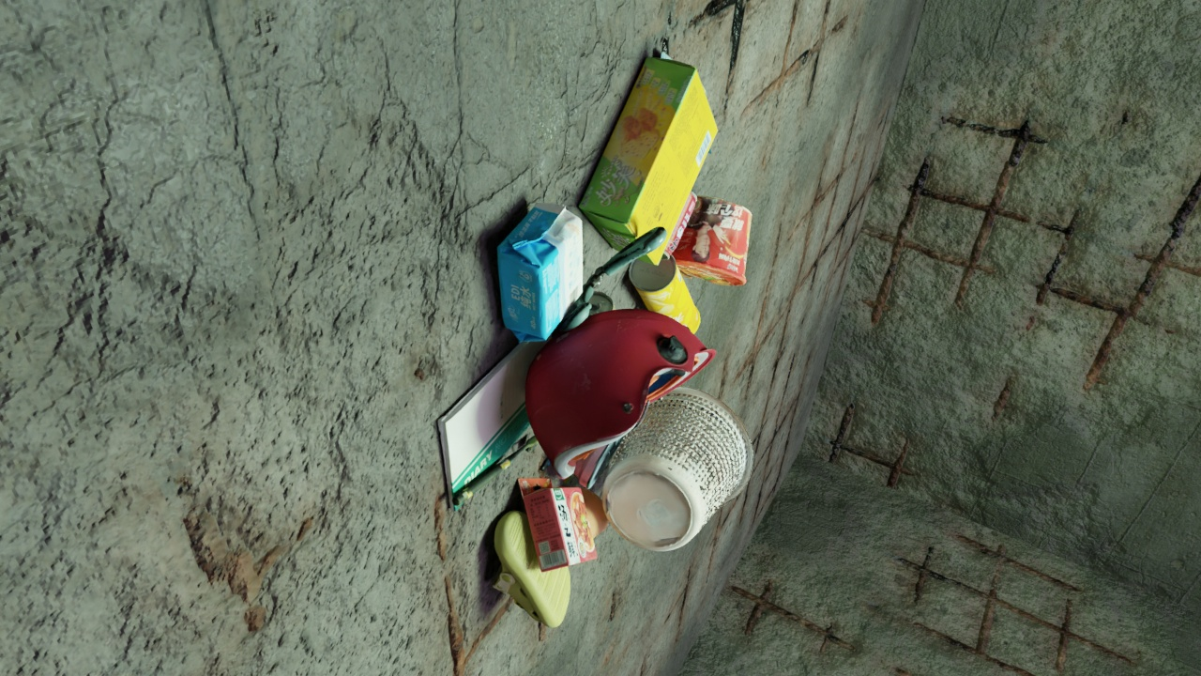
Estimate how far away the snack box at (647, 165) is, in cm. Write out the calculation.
Edges: (696, 68), (614, 248)
Physical size parallel to the image plane: about 24.7 cm
Size in pixels = sqrt((696 - 614)^2 + (248 - 68)^2) = 198 px
Focal length: about 860 px
Distance = focal length * physical size / size in pixels = 860 * 24.7 / 198 = 107.3 cm
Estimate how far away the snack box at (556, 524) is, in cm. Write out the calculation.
Edges: (547, 478), (547, 571)
Physical size parallel to the image plane: about 12.5 cm
Size in pixels = 571 - 478 = 93 px
Distance = focal length * physical size / size in pixels = 860 * 12.5 / 93 = 115.6 cm
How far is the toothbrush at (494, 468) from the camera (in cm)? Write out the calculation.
Edges: (452, 505), (534, 436)
Physical size parallel to the image plane: about 12.9 cm
Size in pixels = sqrt((534 - 452)^2 + (505 - 436)^2) = 107 px
Distance = focal length * physical size / size in pixels = 860 * 12.9 / 107 = 103.7 cm
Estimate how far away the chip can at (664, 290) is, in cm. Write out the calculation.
Edges: (660, 261), (696, 332)
Physical size parallel to the image plane: about 12.1 cm
Size in pixels = sqrt((696 - 660)^2 + (332 - 261)^2) = 80 px
Distance = focal length * physical size / size in pixels = 860 * 12.1 / 80 = 130.1 cm
